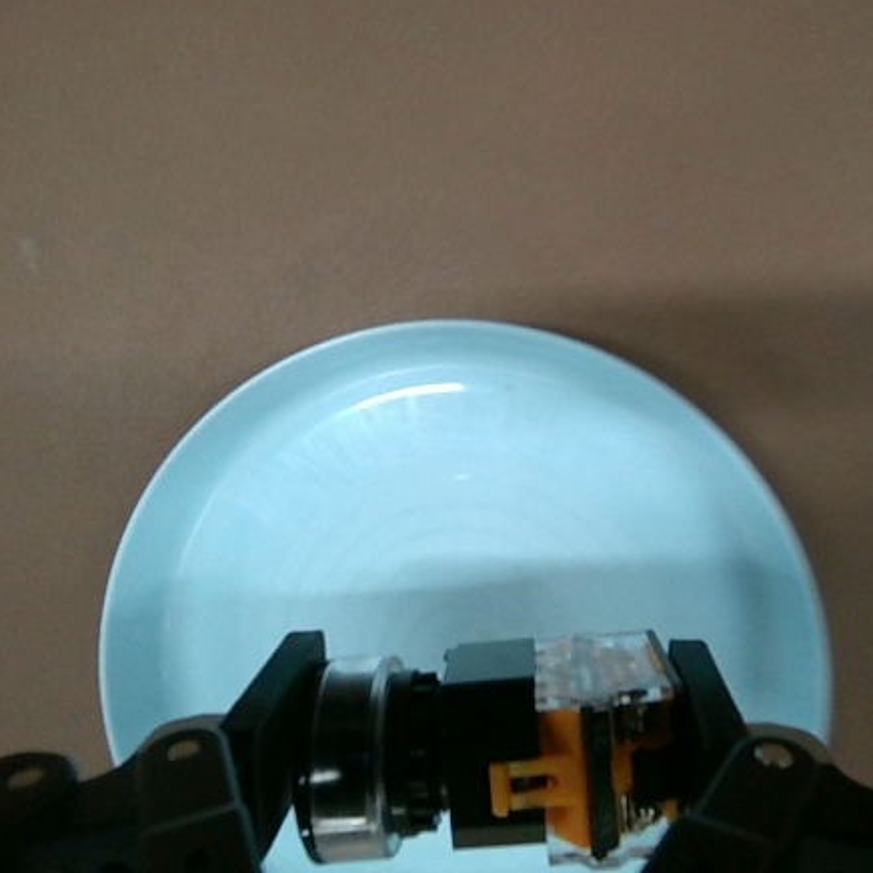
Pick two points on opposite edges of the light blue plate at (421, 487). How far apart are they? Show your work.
Actual size ≈ 16.3 cm
Edges: (120, 546), (786, 522)
Size in the image = √((786 − 120)² + (546 − 522)²) = 666 px
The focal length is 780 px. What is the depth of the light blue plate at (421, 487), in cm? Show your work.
Depth = focal length × actual size / size in the image = 780 × 16.3 / 666 = 19.1 cm
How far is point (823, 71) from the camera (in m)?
0.192
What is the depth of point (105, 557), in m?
0.212
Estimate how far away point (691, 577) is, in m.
0.195
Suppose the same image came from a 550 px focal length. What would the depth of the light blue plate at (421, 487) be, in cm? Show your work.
Depth = focal length × actual size / size in the image = 550 × 16.3 / 666 = 13.5 cm
